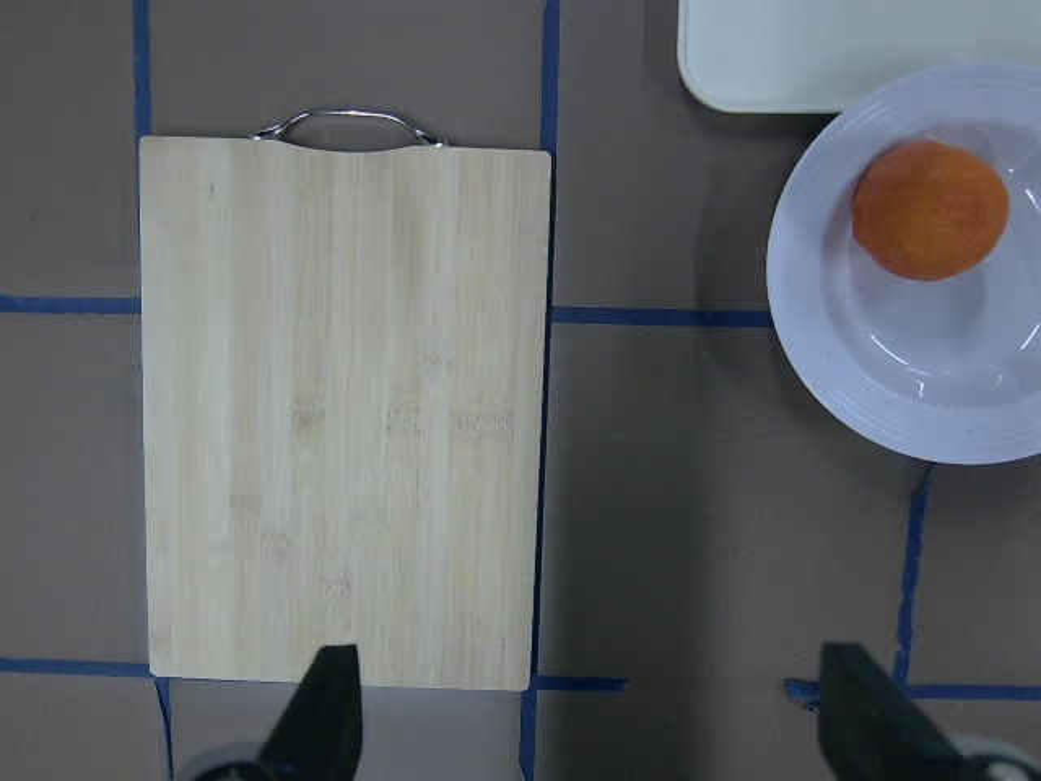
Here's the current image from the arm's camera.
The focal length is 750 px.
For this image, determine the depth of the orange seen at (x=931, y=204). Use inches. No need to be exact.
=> 16 inches
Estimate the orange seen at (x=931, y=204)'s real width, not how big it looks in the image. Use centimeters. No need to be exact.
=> 8 centimeters
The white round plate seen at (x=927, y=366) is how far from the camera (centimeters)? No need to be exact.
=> 45 centimeters
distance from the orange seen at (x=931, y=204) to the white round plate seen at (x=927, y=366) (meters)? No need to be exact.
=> 0.10 meters
